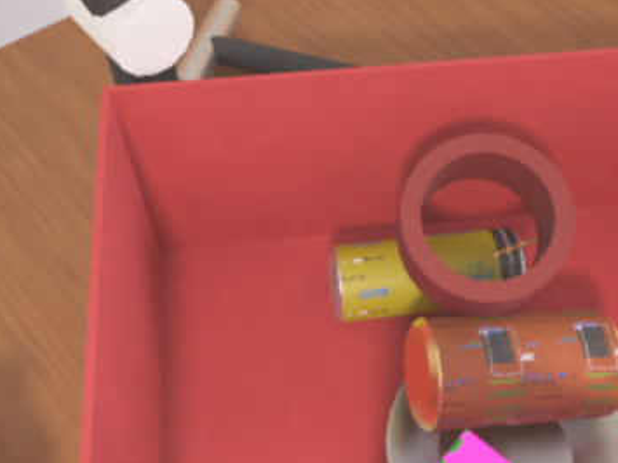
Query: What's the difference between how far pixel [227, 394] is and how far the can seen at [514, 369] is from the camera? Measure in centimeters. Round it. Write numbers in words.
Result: nine centimetres
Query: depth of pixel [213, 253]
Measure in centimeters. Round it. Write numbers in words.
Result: fifty-nine centimetres
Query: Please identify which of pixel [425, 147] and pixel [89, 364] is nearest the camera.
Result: pixel [89, 364]
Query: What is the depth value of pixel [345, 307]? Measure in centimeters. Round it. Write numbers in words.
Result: fifty-two centimetres
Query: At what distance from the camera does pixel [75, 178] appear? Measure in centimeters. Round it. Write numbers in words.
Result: sixty-four centimetres
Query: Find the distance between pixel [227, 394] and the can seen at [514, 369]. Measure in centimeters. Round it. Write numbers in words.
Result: nineteen centimetres
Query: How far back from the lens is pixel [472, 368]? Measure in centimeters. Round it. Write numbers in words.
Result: forty-three centimetres
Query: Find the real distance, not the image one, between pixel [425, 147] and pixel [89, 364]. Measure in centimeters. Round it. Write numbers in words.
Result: twenty-seven centimetres
